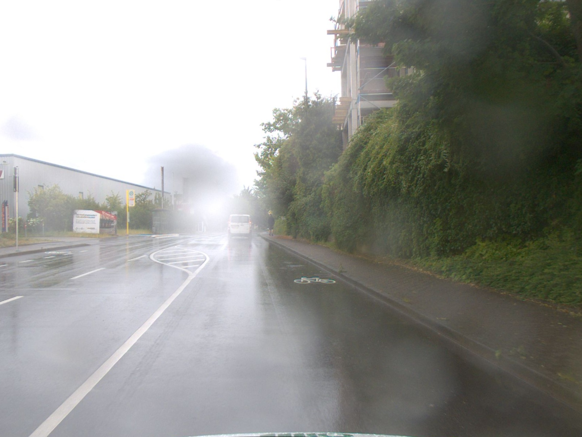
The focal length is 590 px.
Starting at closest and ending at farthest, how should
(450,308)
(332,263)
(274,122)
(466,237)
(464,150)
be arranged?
(450,308) < (464,150) < (466,237) < (332,263) < (274,122)

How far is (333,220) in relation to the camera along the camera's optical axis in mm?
28373

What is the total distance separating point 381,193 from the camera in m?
18.4

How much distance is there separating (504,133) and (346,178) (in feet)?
34.4

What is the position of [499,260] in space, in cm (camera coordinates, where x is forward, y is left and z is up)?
(1174, -413, -80)

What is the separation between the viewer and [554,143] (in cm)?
1090

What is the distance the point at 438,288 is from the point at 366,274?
296 cm

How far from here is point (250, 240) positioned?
44.5 m

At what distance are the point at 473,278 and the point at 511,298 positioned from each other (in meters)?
2.26

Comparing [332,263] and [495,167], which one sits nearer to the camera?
[495,167]

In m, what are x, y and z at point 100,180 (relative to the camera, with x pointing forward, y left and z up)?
(61.72, 20.20, 3.85)

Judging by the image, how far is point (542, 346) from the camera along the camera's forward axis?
20.8 ft

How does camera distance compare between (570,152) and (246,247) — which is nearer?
(570,152)

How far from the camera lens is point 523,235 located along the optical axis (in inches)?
490

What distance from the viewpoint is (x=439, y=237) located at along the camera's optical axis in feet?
46.3

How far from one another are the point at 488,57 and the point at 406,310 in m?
3.99

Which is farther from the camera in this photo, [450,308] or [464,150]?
[464,150]

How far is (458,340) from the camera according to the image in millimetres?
7352

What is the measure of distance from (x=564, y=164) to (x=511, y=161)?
1.00 m

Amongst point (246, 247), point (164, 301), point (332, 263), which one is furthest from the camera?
point (246, 247)

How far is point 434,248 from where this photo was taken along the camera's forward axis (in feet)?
47.8

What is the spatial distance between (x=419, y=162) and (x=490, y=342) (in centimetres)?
803

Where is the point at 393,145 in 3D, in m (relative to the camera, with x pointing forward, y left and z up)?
(15.44, -2.69, 1.82)
